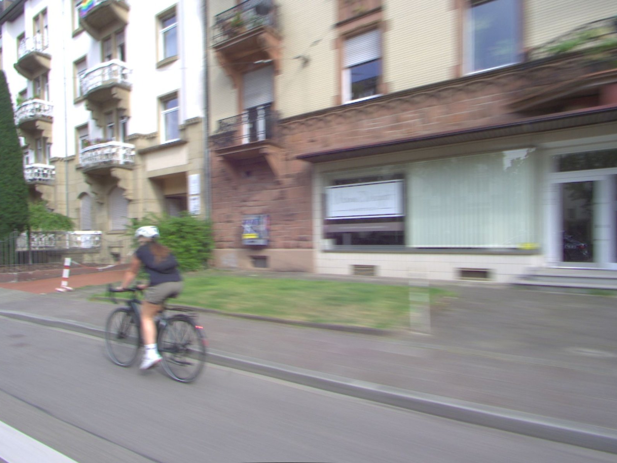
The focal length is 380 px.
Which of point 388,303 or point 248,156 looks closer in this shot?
point 388,303

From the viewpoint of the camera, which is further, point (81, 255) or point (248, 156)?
point (81, 255)

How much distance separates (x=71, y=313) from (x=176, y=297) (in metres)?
4.68

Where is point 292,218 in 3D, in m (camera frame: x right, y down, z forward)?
(-0.54, -0.41, 12.76)

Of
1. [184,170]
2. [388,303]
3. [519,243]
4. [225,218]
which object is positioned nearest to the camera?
[388,303]

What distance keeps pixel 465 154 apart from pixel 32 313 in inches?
413

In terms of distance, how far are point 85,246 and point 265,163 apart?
13.5 m

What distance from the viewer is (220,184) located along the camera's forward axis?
14577 millimetres

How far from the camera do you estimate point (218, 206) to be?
14.7m

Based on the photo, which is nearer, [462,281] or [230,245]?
[462,281]

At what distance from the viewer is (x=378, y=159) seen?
11.2m

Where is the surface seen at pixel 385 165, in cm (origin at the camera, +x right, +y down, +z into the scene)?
(219, -180, 1100)

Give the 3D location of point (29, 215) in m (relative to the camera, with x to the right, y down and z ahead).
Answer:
(-11.73, -0.67, 15.27)

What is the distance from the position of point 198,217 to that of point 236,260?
7.26 feet

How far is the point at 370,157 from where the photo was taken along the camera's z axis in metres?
11.3

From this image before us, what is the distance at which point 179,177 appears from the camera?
16.8 metres

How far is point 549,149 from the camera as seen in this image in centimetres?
960

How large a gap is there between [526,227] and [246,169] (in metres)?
8.98

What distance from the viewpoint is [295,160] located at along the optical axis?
1271 centimetres

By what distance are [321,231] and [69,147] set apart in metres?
17.3

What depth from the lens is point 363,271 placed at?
11.4 m

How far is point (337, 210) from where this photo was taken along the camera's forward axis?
11.9 metres

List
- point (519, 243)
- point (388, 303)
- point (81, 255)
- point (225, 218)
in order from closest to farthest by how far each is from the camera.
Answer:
1. point (388, 303)
2. point (519, 243)
3. point (225, 218)
4. point (81, 255)
